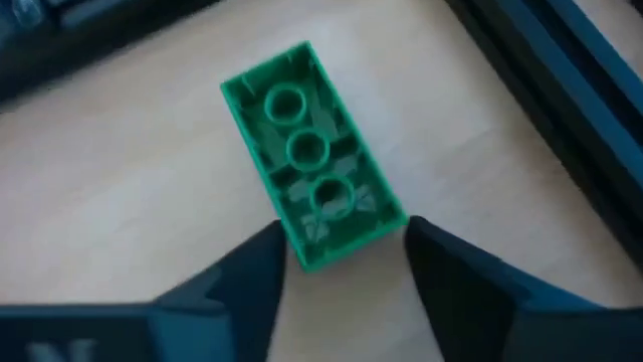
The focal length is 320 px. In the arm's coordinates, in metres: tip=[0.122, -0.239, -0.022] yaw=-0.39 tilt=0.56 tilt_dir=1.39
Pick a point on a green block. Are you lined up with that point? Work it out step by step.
Green block: at (308, 168)
Where the gripper would land: (350, 234)
Offset right in the picture ≈ -0.011 m
Offset up in the picture ≈ 0.019 m
Picture right, in the arm's axes = (cos(yaw), sin(yaw)) = (cos(-0.39), sin(-0.39)) = (0.925, -0.380)
Picture up, in the arm's axes = (-sin(yaw), cos(yaw)) = (0.380, 0.925)
Move = offset right · picture right + offset up · picture up = -0.011 · (0.925, -0.380) + 0.019 · (0.380, 0.925) = (-0.003, 0.022) m
Goal = tip + move = (0.122, -0.239) + (-0.003, 0.022) = (0.119, -0.217) m
Distance to move = √((-0.003)² + 0.022²) = 0.022 m
Lined up (within 0.02 m)? 0.022 ≥ 0.02, so no
